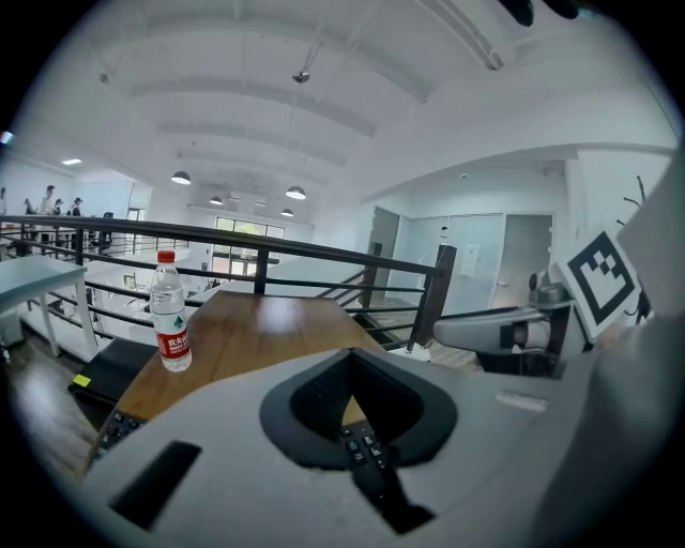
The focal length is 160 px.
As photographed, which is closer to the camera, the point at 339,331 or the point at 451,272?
the point at 339,331

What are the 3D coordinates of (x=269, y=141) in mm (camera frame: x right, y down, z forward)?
(-1937, -3209, 3140)

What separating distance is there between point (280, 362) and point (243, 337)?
141 mm

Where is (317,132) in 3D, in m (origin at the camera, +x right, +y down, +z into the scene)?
(-0.679, -3.126, 2.941)

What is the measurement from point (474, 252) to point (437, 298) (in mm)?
2199

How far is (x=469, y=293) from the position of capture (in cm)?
288.9

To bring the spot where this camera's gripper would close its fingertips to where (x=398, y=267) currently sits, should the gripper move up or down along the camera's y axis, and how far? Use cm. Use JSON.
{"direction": "up", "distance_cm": 8.7}

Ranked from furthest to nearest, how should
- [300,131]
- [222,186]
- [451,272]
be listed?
1. [222,186]
2. [300,131]
3. [451,272]

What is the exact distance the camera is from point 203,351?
0.274 m

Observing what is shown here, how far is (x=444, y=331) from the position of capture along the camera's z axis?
0.428ft

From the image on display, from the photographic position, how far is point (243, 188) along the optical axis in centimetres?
505.4

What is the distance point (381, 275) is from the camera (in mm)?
4253

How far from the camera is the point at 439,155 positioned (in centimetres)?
157.0

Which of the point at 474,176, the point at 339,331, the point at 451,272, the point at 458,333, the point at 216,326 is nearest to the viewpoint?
the point at 458,333

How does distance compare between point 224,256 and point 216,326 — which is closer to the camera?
point 216,326

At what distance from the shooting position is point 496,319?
0.325 feet

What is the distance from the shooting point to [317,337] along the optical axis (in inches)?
18.62

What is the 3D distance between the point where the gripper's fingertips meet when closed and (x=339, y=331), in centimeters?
45.8

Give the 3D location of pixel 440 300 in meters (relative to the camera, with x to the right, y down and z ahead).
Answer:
(1.003, 0.313, 1.603)

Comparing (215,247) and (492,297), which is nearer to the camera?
(492,297)

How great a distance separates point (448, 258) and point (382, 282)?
279.2 centimetres

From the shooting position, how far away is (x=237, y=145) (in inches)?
120.72

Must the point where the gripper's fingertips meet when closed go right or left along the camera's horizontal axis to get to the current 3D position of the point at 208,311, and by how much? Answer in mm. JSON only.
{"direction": "left", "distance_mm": 479}

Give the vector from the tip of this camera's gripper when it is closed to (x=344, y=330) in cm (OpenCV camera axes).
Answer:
(-2.0, 15.5, 44.3)

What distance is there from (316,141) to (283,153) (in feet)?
3.480

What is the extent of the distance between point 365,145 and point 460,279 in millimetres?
3688

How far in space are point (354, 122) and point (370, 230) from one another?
97.21 inches
